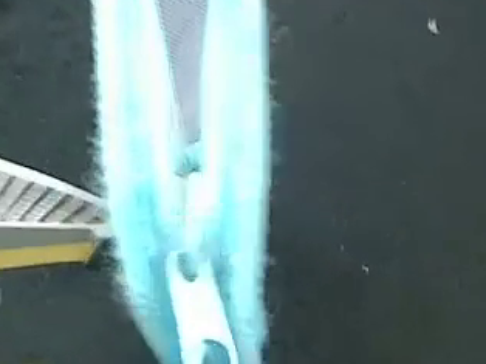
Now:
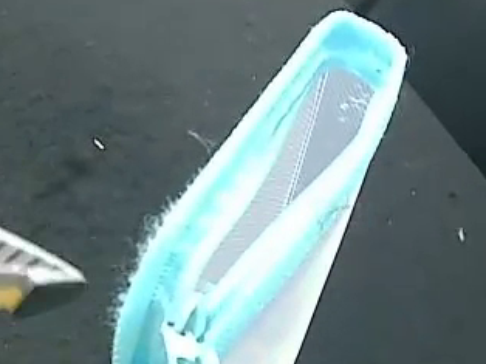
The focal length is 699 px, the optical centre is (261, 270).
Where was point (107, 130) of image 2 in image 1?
out of view
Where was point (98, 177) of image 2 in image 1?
[16, 10]
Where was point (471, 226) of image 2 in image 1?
[446, 18]
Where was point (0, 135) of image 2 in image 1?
out of view
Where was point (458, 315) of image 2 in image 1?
[437, 117]
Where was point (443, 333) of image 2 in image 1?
[421, 139]
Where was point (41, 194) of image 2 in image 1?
out of view
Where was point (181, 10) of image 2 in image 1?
out of view
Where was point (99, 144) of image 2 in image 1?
out of view
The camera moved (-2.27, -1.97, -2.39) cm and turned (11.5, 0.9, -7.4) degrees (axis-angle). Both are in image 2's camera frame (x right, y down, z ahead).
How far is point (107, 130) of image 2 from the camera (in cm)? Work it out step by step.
In image 1: out of view, so can't triangulate
Depth: about 40.7 cm
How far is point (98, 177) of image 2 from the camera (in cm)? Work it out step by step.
In image 1: (16, 10)
Lens distortion: small
With the camera's turn undone = (16, 10) rotated by (-11.5, -0.9, 7.4) degrees = (43, 131)
Shift in x = 43 - 98 = -55 px
Pixels from centre = 43 - 261 = -218 px
Depth = (focal length * move right - pixels from centre * move ahead) / shift = (699 * (-2.27) - (-218) * (-2.39)) / (-55) = (-1586.73 - 521.02) / (-55) = -2107.75 / (-55) = 38.3 cm
